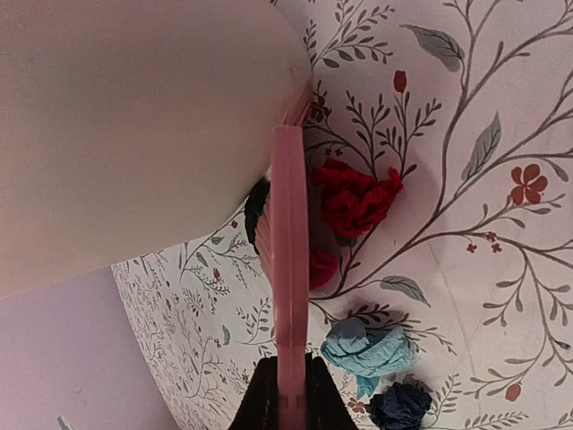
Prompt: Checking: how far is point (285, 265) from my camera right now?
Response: ~7.6 cm

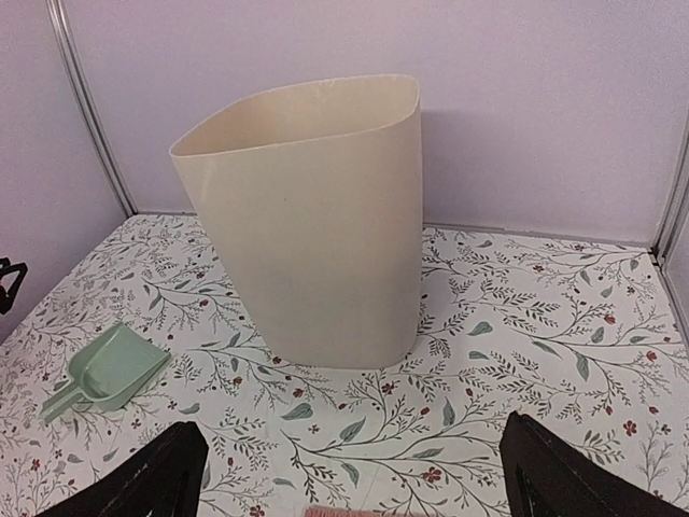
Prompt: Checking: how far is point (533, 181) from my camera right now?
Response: ~50.0 cm

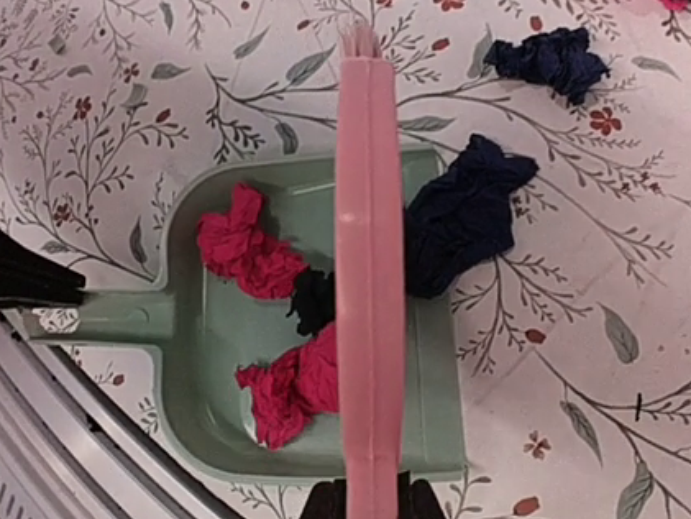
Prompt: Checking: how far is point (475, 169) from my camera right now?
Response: ~23.2 cm

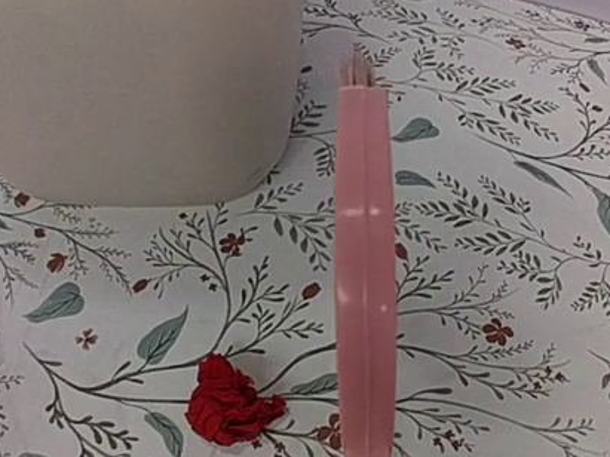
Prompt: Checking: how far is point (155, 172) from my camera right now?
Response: ~23.5 cm

